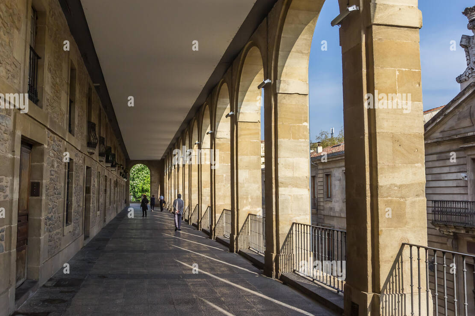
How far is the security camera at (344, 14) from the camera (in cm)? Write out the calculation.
Edge pixels: (331, 25), (356, 5)
Real size ≈ 39.5 cm
Size in the image = √((356 - 331)² + (25 - 5)²) = 32 px
Focal length ≈ 350 px
Distance from the camera = focal length × real size / size in the image = 350 × 39.5 / 32 = 432.0 cm
